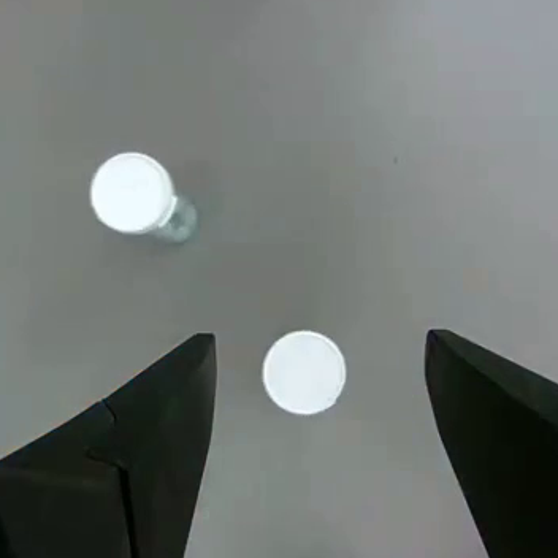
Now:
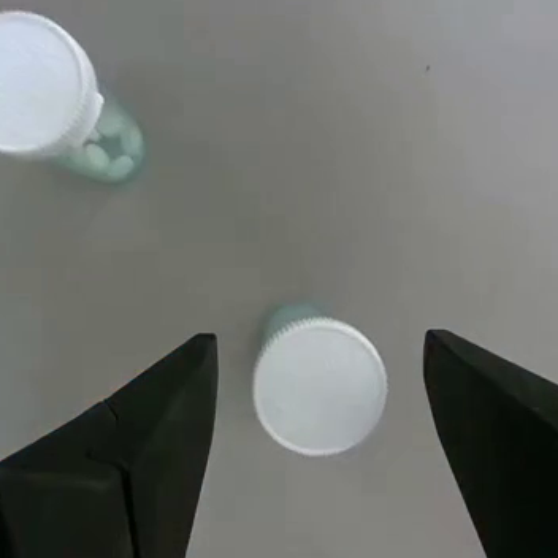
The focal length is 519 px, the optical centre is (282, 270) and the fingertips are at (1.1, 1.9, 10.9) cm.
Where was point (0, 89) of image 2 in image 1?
[120, 198]
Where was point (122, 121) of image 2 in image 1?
[183, 203]
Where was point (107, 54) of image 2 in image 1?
[175, 157]
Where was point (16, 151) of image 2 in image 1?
[129, 231]
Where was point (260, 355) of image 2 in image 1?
[268, 352]
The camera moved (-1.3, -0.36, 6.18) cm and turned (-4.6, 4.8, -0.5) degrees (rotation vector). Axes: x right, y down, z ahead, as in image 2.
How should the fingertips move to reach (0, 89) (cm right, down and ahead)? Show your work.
Same point in image 1: (120, 198)
Lens distortion: small
With the camera's turn undone = (120, 198) rotated by (4.6, -4.8, 0.5) degrees = (69, 150)
Disparity in x = 69 - 0 = 69 px
Pixels from centre = 69 - 282 = -213 px
Depth = (focal length * move right - pixels from centre * move ahead) / disparity = (519 * (-1.3) - (-213) * 6.18) / 69 = (-674.7 - (-1316.34)) / 69 = 641.64 / 69 = 9.3 cm
Right of the camera = (x - centre x) * depth / focal length = (0 - 282) * 9.3 / 519 = -5.1 cm
Down from the camera = (y - centre y) * depth / focal length = (89 - 270) * 9.3 / 519 = -3.2 cm
From the fingertips = (right, down, depth) - fingertips = (-5.1, -3.2, 9.3) - (1.1, 1.9, 10.9) = (-6.2, -5.1, -1.6) cm
Is that point where the fingertips would close? no
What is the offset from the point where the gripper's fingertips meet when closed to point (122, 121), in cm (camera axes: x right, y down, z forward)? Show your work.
Same point in image 1: (183, 203)
Lens distortion: small
With the camera's turn undone = (183, 203) rotated by (4.6, -4.8, 0.5) degrees = (136, 157)
Disparity in y = 157 - 121 = 36 px
Pixels from centre = 157 - 270 = -113 px
Depth = (focal length * move down - pixels from centre * move ahead) / disparity = (519 * (-0.36) - (-113) * 6.18) / 36 = (-186.84 - (-698.34)) / 36 = 511.5 / 36 = 14.2 cm
Right of the camera = (x - centre x) * depth / focal length = (122 - 282) * 14.2 / 519 = -4.4 cm
Down from the camera = (y - centre y) * depth / focal length = (121 - 270) * 14.2 / 519 = -4.1 cm
From the fingertips = (right, down, depth) - fingertips = (-4.4, -4.1, 14.2) - (1.1, 1.9, 10.9) = (-5.5, -6.0, 3.3) cm
Is that point where the fingertips would close? no
